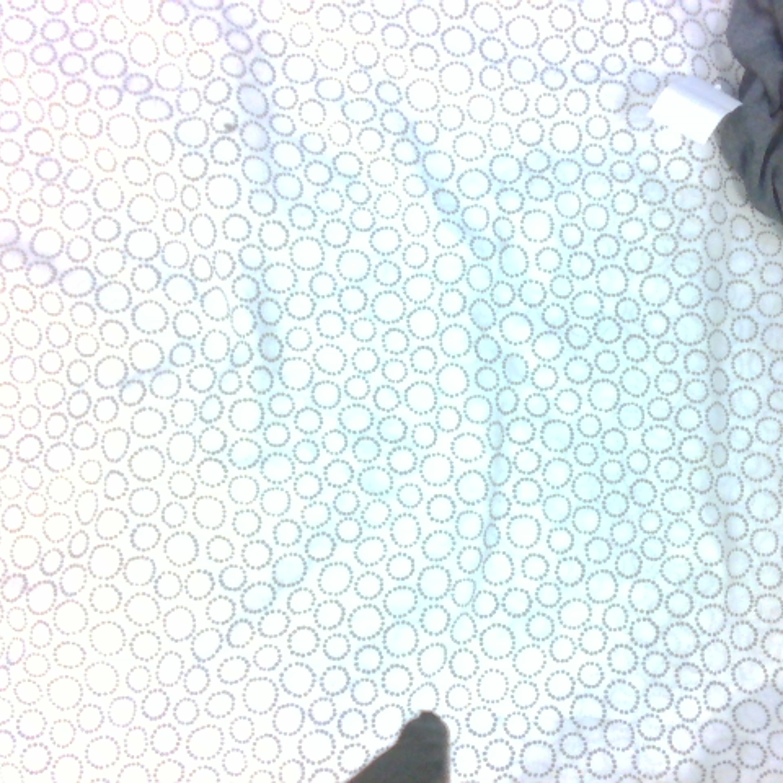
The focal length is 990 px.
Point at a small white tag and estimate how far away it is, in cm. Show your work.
Position in the image: (694, 105)
Edges: (660, 91), (719, 121)
Size in pixels = √((719 - 660)² + (121 - 91)²) = 66 px
Actual size ≈ 3.5 cm
Distance from the camera = focal length · actual size / size in pixels = 990 · 3.5 / 66 = 52.5 cm
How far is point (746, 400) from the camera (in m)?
0.511
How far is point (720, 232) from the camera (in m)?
0.512
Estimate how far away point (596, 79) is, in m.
0.513
